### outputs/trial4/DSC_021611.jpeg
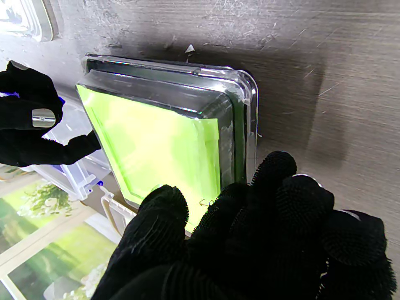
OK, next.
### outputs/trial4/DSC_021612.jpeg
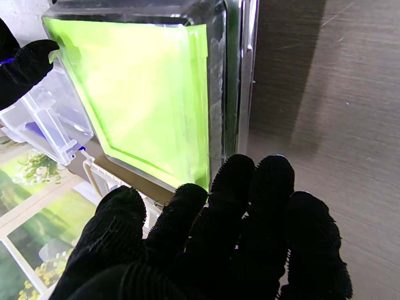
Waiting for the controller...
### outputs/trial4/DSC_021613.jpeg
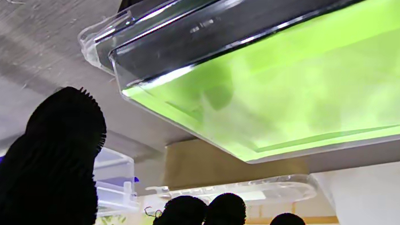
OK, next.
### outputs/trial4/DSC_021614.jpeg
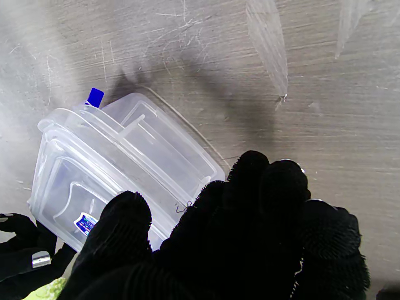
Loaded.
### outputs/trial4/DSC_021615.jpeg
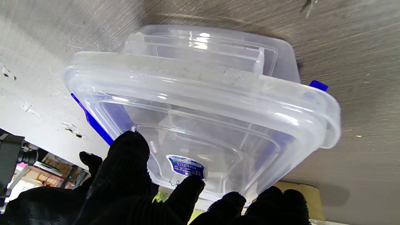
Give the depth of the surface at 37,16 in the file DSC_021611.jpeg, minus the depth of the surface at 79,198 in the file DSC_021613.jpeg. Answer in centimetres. 18.5 cm.
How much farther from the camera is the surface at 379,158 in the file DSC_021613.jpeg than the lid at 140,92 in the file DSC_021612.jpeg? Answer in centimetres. 26.9 cm.
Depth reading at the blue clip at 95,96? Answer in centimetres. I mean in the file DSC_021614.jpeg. About 21.3 cm.
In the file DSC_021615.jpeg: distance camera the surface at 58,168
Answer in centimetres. About 139.6 cm.
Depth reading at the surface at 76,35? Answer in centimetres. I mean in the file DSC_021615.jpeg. About 16.2 cm.
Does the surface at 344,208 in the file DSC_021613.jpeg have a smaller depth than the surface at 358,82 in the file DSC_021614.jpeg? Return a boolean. False
